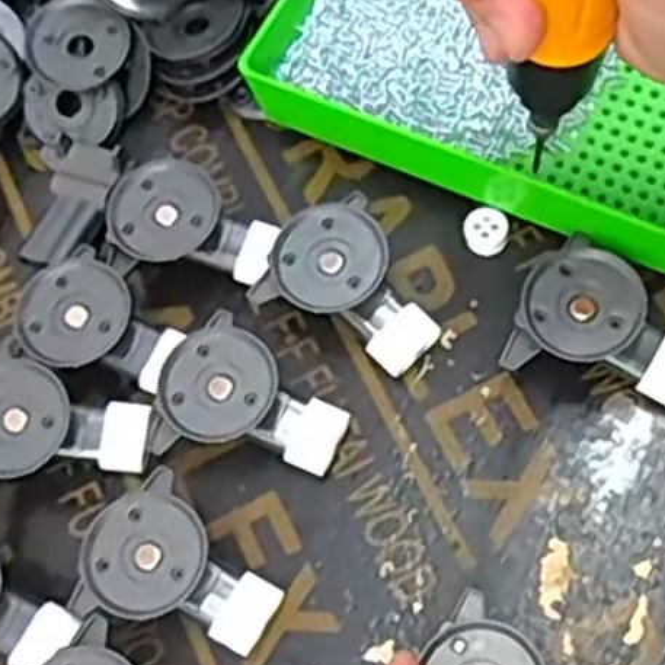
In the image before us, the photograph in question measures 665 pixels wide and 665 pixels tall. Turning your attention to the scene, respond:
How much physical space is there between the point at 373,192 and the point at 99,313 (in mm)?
120

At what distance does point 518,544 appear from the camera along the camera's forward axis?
1.159 feet

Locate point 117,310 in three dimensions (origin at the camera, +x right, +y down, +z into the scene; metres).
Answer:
(-0.080, -0.007, 0.397)

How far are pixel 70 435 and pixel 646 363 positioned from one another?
21.5cm

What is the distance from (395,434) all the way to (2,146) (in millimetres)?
223

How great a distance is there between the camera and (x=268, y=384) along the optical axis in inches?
14.66

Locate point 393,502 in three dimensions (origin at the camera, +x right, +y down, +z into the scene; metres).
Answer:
(0.023, 0.063, 0.369)

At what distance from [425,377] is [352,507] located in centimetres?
5.7

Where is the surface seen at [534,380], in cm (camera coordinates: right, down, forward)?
(7.7, 1.9, 37.9)

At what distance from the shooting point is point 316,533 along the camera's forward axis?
0.37 metres

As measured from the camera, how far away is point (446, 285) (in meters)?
0.40

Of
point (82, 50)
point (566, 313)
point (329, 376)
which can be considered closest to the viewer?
point (566, 313)

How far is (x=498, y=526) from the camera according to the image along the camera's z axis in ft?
1.17

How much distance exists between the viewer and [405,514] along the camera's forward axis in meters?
0.37

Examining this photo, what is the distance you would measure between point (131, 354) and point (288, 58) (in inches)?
5.42

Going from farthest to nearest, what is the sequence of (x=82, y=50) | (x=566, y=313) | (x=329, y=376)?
(x=82, y=50) → (x=329, y=376) → (x=566, y=313)

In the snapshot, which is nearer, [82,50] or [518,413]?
[518,413]

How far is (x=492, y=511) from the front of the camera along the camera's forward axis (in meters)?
0.36

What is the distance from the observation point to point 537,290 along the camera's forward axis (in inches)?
14.31

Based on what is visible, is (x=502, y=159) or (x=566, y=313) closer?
(x=566, y=313)

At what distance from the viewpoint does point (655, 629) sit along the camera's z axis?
332 mm

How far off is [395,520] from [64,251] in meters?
0.17
